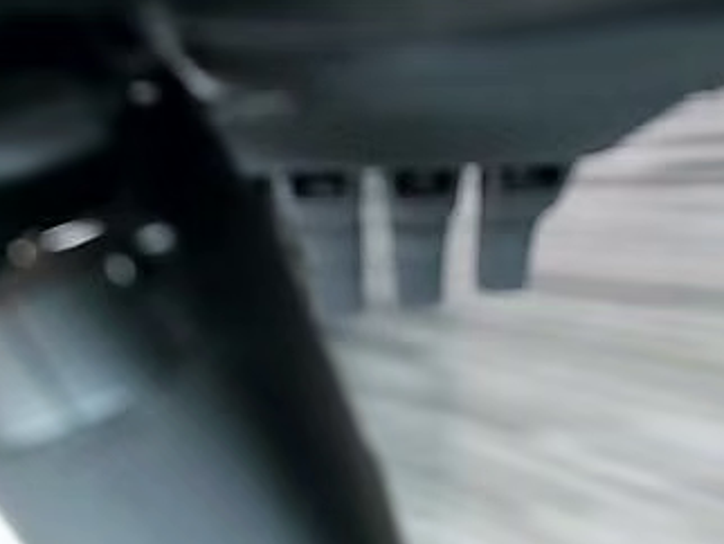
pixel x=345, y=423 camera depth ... 7.4 cm
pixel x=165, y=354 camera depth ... 6.2 cm
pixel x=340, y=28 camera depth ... 6.0 cm
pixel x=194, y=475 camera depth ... 6.5 cm
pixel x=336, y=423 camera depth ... 7.2 cm
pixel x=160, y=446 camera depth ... 6.3 cm
